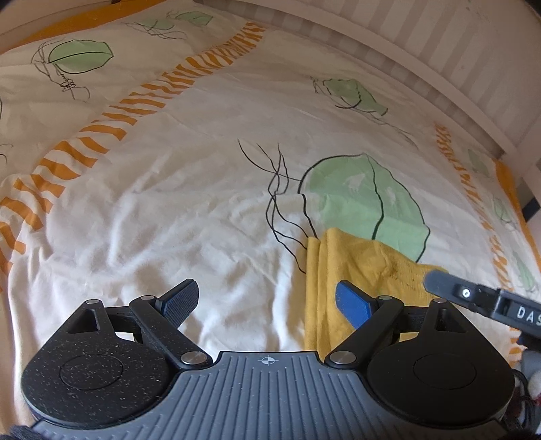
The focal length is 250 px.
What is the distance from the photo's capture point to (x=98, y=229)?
0.204m

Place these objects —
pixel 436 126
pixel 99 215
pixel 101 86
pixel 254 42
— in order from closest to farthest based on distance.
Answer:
pixel 99 215, pixel 101 86, pixel 254 42, pixel 436 126

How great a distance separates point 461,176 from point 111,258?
0.885 metres

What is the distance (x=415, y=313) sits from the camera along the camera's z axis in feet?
0.278

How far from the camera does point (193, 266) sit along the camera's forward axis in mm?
217

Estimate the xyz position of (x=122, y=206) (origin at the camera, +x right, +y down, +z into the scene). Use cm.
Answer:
(-14.8, -2.0, 22.8)

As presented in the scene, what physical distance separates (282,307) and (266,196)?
138 millimetres

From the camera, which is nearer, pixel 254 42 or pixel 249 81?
pixel 249 81

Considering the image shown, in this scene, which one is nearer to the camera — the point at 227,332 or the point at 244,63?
the point at 227,332

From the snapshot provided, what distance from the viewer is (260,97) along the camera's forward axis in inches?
18.41

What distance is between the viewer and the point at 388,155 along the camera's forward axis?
491mm

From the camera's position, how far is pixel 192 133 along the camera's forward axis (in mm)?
332

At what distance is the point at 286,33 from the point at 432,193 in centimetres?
75.1

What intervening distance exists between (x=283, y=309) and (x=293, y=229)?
0.099 m

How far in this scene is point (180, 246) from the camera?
224 millimetres

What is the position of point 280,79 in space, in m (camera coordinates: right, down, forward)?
(0.032, -0.377, 0.570)

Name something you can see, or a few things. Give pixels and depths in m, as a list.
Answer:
- leaf-printed bedsheet (202, 203): 0.264 m

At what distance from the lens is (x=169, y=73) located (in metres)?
0.438
